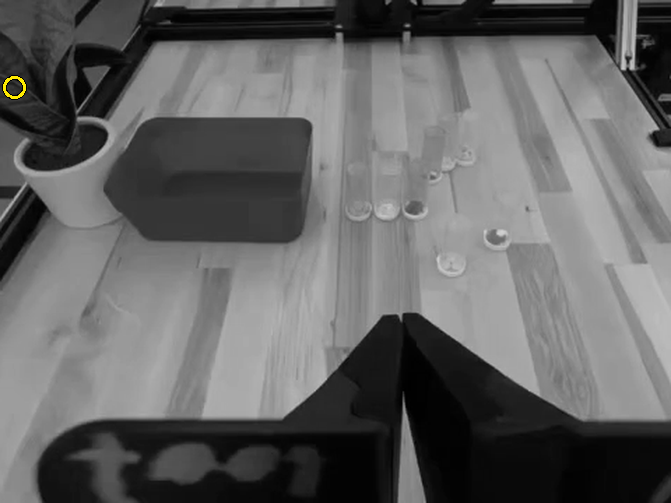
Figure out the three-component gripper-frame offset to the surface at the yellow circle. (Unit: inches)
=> 11.1 left, 2.4 up and 10.7 forward
